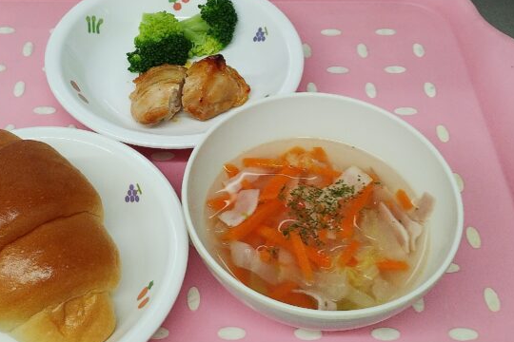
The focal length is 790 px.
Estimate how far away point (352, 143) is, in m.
0.411
